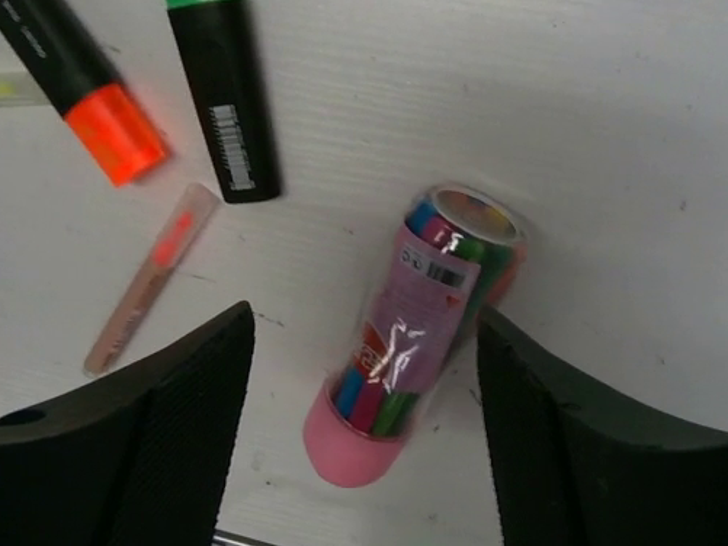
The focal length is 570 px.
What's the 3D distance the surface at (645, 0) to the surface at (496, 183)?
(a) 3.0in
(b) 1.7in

a

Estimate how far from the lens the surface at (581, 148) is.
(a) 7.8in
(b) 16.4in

a

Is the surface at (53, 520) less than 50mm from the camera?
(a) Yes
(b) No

b

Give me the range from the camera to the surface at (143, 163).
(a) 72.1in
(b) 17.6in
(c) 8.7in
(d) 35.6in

c

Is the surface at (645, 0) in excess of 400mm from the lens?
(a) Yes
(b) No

b

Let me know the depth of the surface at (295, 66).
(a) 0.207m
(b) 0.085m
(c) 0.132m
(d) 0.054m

a

